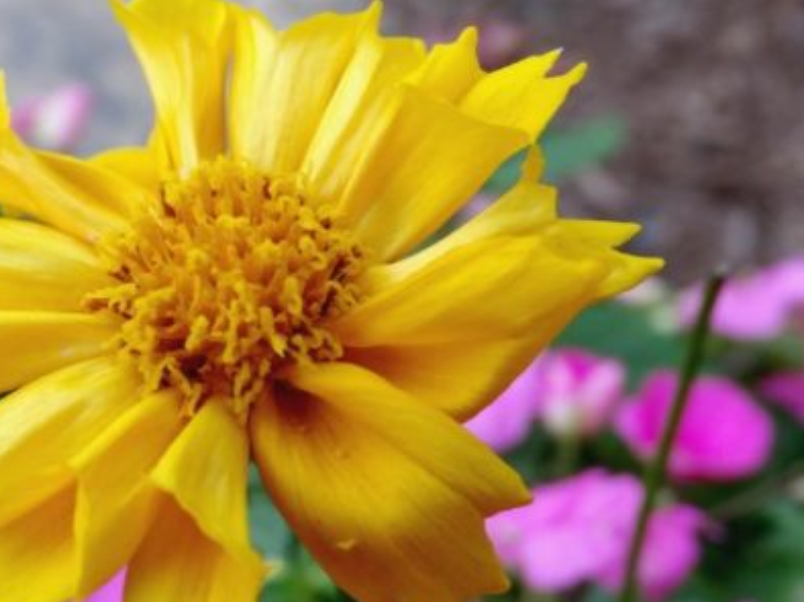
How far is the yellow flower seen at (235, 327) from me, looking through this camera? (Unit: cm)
15.7 centimetres
